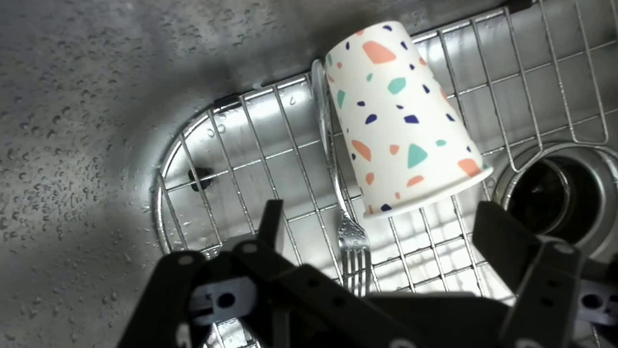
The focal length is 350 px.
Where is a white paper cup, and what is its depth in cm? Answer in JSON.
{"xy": [417, 160], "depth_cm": 20.8}
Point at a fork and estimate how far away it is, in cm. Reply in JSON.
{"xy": [355, 249], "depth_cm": 29.3}
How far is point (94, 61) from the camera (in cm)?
16.9
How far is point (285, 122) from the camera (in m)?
0.282
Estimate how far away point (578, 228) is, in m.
0.339
